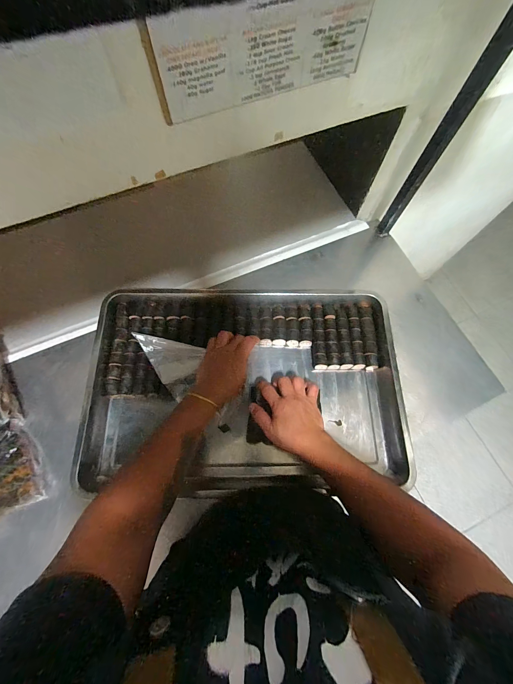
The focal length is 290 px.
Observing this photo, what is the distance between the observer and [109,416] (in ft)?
1.805

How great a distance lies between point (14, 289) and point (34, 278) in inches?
1.88

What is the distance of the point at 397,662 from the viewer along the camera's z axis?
18.2 centimetres

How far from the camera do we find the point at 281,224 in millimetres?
817

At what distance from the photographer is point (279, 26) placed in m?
0.324

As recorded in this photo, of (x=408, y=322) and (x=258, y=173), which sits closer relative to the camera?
(x=408, y=322)

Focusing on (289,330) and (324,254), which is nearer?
(289,330)

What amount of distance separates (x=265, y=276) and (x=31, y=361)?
534 mm

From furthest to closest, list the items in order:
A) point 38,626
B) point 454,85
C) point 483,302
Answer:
point 483,302 → point 454,85 → point 38,626

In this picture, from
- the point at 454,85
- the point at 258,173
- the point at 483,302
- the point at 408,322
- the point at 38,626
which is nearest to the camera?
the point at 38,626

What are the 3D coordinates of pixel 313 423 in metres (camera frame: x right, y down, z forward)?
(0.099, 0.141, 0.492)

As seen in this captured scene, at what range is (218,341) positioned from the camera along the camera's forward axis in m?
0.549

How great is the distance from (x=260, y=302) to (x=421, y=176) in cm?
40.6

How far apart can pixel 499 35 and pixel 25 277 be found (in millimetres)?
919

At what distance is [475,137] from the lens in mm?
636

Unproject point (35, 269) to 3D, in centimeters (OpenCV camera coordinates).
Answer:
(-49.5, -16.2, 64.2)

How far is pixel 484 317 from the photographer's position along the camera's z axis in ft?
5.105

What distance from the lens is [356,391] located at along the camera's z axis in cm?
58.9

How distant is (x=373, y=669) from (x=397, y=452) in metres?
0.403

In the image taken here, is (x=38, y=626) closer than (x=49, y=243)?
Yes

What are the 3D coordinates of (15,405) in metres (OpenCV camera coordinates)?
(-0.451, 0.120, 0.537)

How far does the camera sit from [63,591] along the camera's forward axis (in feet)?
0.796

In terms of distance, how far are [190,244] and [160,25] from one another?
0.513 metres
